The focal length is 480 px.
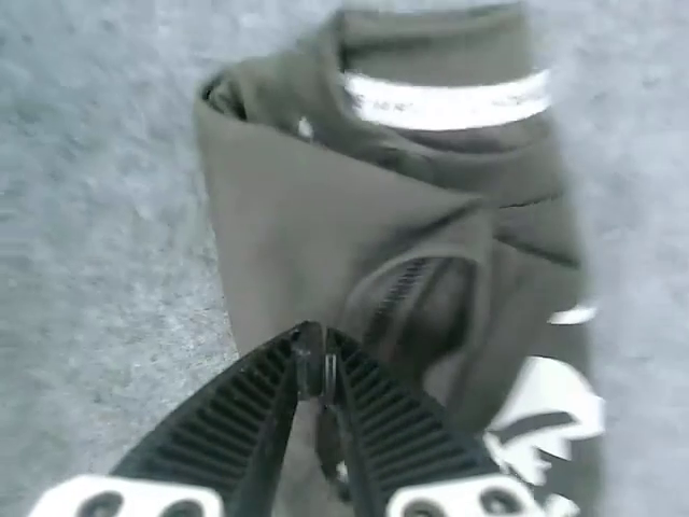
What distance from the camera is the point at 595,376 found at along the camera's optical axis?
18.6 cm

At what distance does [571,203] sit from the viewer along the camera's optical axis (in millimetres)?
162

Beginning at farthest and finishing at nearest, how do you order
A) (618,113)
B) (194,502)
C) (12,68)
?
(618,113)
(12,68)
(194,502)

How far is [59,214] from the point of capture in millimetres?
148

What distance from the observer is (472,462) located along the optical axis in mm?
84

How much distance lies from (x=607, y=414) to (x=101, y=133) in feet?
0.674

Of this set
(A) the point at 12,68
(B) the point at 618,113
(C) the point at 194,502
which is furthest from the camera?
(B) the point at 618,113

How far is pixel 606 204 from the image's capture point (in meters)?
0.167

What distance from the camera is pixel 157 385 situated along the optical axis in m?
0.168

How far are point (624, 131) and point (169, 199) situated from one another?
0.149 m

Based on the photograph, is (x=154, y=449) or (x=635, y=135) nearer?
(x=154, y=449)

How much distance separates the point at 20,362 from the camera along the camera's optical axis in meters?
0.160

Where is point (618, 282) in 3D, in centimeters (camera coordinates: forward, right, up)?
(17.6, 9.5, -0.9)

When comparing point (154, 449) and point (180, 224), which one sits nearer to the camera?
point (154, 449)

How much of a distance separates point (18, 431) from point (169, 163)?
10.8 cm

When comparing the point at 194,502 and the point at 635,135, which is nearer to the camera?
the point at 194,502

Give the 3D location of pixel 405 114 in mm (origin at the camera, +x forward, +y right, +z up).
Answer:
(139, 14, 41)

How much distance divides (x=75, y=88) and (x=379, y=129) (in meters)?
0.088

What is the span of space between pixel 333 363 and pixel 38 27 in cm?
12.3

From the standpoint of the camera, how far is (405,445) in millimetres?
89

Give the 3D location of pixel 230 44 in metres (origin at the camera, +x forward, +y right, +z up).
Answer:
(0.141, -0.036, 0.062)

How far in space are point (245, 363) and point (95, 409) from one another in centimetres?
9.0

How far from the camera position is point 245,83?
0.448ft
